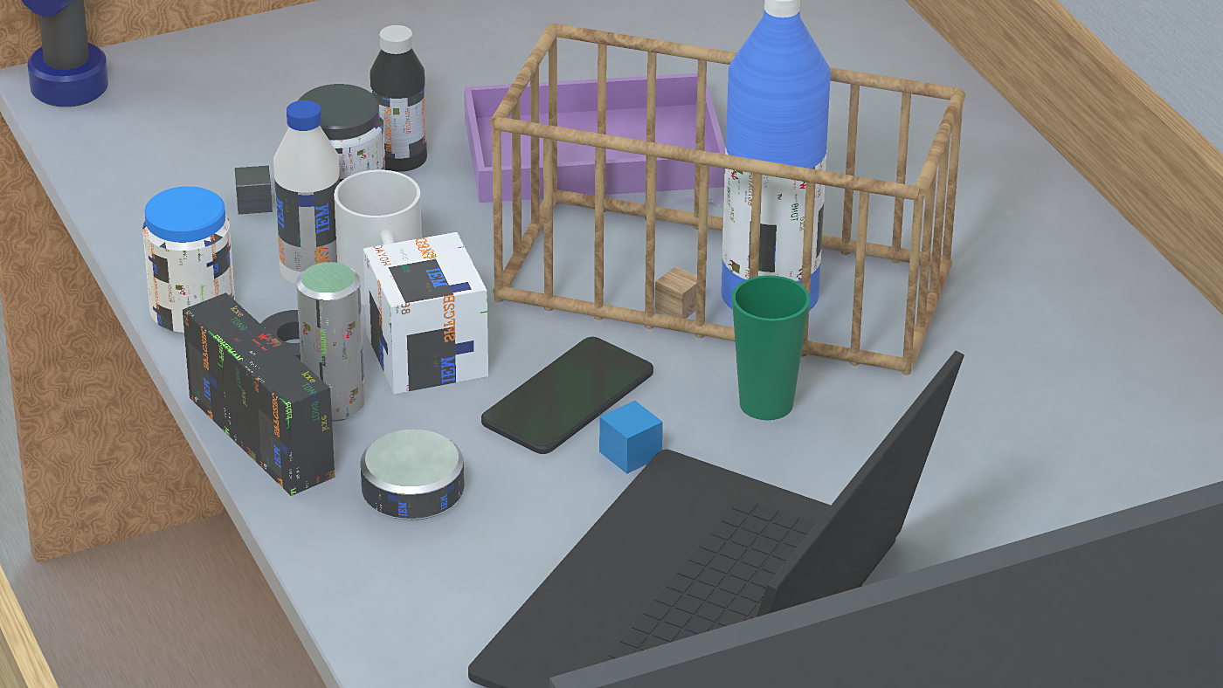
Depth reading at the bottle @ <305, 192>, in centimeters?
It's about 303 cm away.
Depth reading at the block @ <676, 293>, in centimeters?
Its depth is about 304 cm.
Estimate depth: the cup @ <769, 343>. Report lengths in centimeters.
The camera is 288 cm from the cup @ <769, 343>.
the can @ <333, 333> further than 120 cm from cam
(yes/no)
Yes.
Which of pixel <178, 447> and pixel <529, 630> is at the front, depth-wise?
The nearer one is pixel <529, 630>.
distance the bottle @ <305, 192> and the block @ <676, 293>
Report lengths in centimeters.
I get 34 cm.
